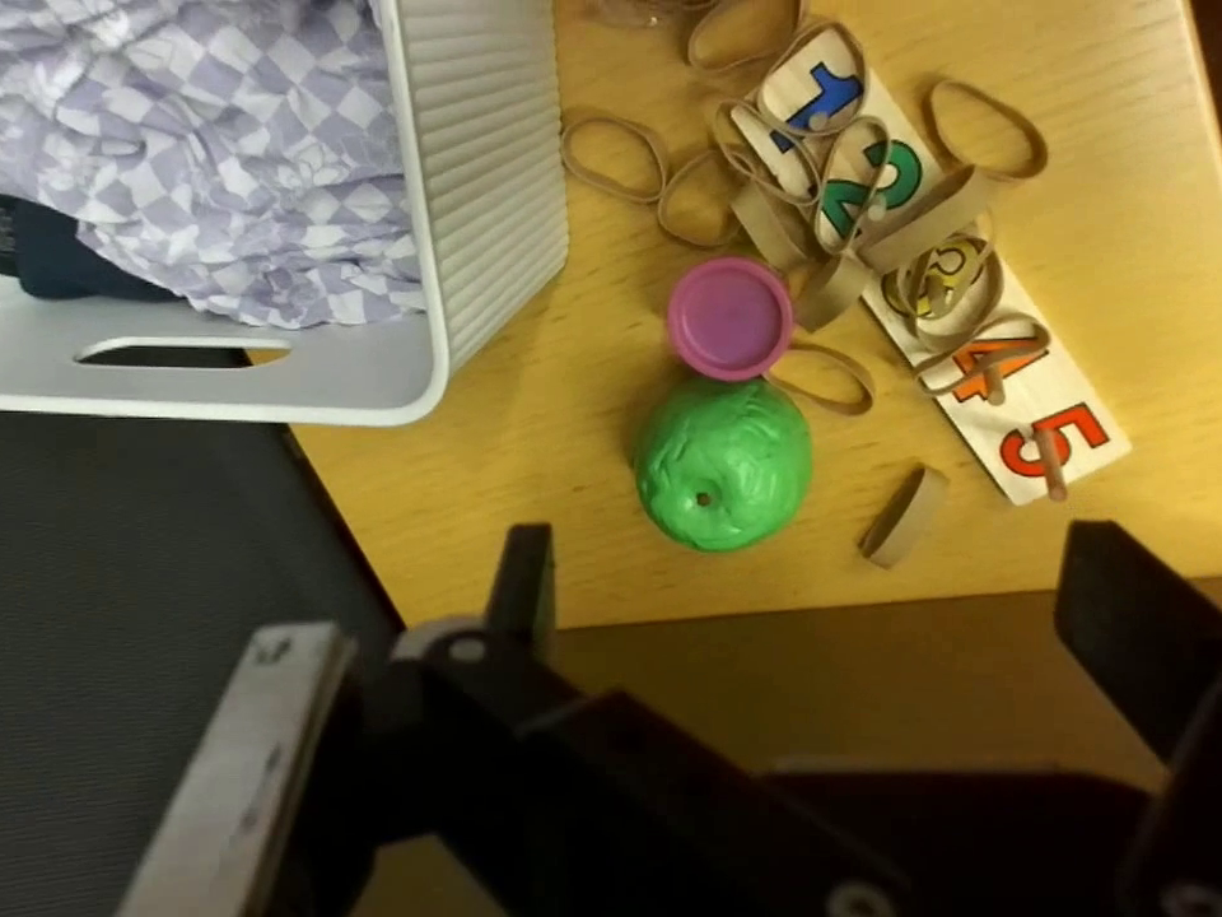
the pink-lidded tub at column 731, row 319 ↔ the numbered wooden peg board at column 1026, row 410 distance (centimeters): 14.0
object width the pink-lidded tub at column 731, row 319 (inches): 2.0
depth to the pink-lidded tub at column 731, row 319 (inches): 14.9
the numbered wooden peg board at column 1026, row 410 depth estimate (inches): 16.1
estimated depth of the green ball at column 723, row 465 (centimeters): 38.8
